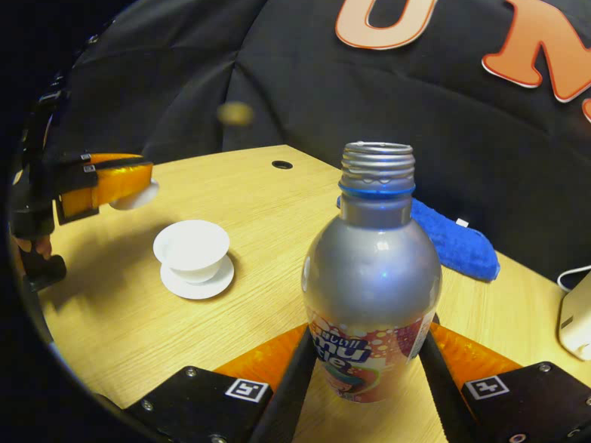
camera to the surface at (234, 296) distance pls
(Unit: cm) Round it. The camera is separated from the surface at (234, 296) by 23 centimeters.
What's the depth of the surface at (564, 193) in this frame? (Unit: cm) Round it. Measured from the camera, the surface at (564, 193) is 19 centimeters away.
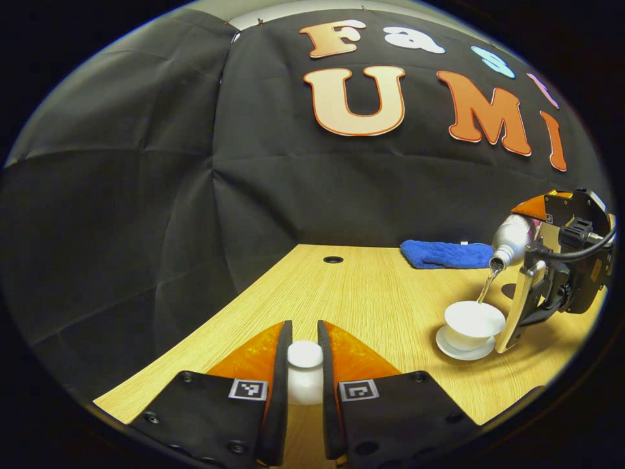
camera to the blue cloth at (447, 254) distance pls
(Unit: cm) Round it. The camera is separated from the blue cloth at (447, 254) by 50 centimeters.
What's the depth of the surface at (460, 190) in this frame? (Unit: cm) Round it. Measured from the camera, the surface at (460, 190) is 53 centimeters away.
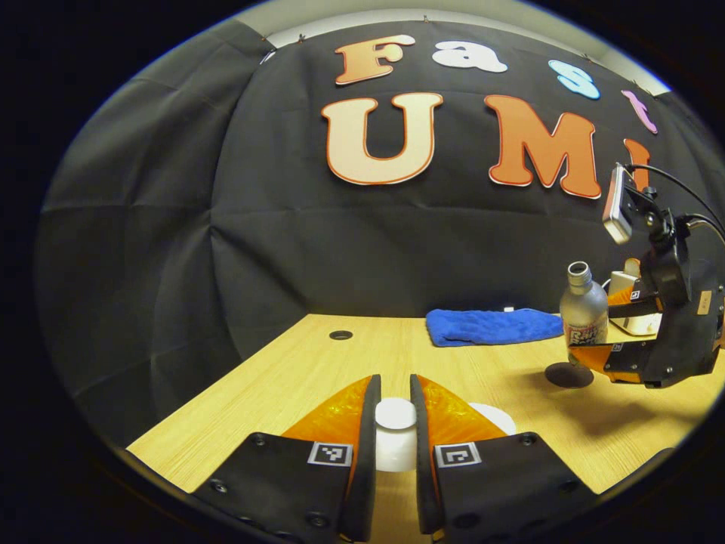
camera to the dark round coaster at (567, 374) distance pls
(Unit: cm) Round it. The camera is separated from the dark round coaster at (567, 374) by 26 centimeters.
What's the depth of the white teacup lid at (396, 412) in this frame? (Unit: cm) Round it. Measured from the camera, the white teacup lid at (396, 412) is 9 centimeters away.
